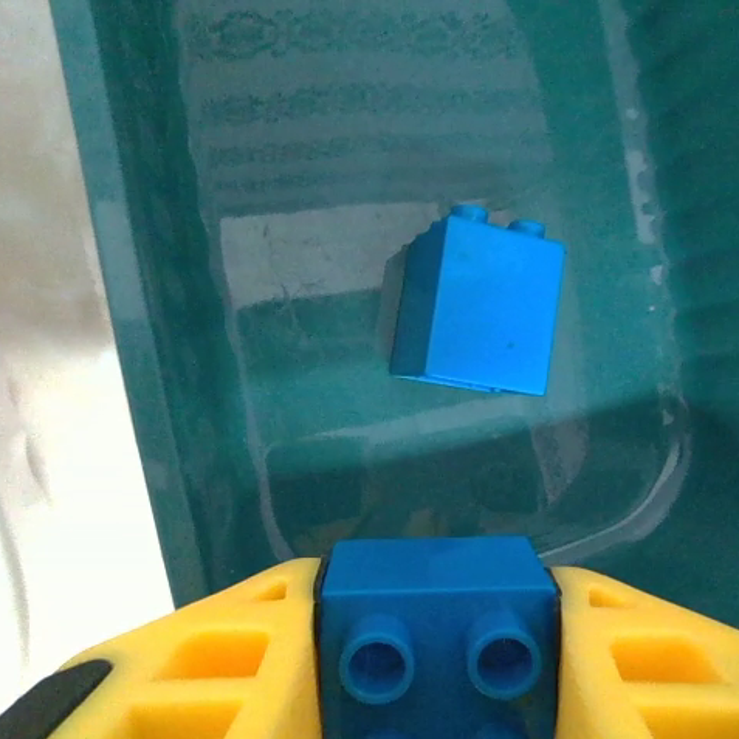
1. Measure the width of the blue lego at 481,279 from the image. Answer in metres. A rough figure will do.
0.04 m
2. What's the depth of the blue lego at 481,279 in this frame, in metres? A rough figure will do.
0.14 m
